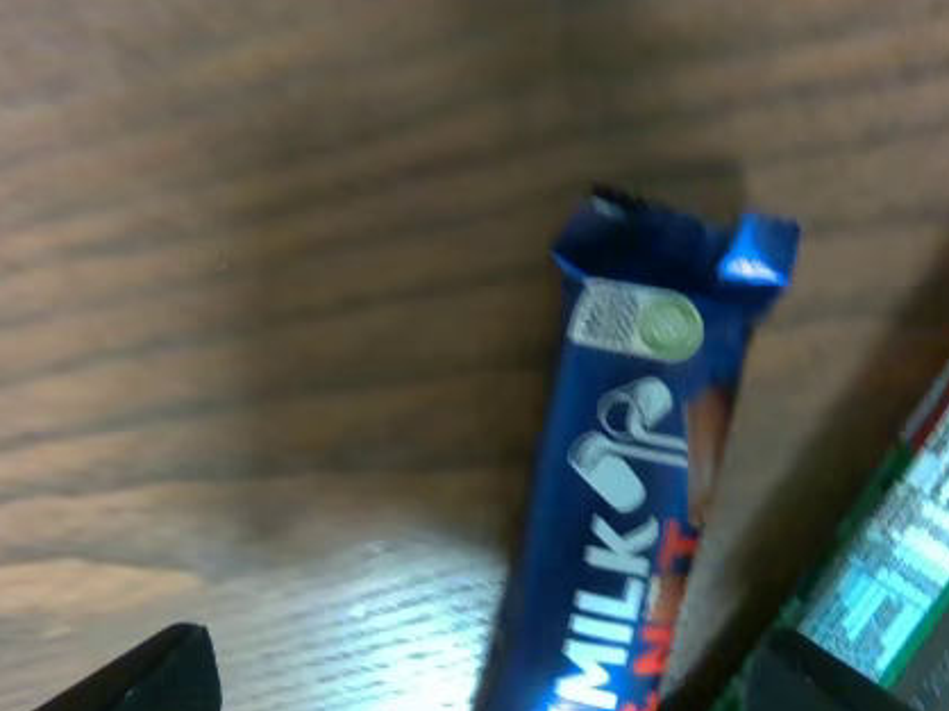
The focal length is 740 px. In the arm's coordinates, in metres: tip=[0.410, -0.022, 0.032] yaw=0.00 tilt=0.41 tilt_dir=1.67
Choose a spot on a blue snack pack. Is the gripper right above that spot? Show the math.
Blue snack pack: pixel (675, 280)
Where the gripper would land: (479, 573)
Error right in the picture ≈ 0.030 m
Error up in the picture ≈ 0.053 m
Picture right, in the arm's axes = (cos(yaw), sin(yaw)) = (cos(0.00), sin(0.00)) = (1.000, 0.000)
Picture up, in the arm's axes = (-sin(yaw), cos(yaw)) = (0.000, 1.000)
Move = error right × picture right + error up × picture up = 0.030 × (1.000, 0.000) + 0.053 × (0.000, 1.000) = (0.030, 0.053) m
Target = tip + move = (0.410, -0.022) + (0.030, 0.053) = (0.440, 0.031) m
Distance to move = √(0.030² + 0.053²) = 0.061 m
Lined up (within 0.02 m)? 0.061 ≥ 0.02, so no
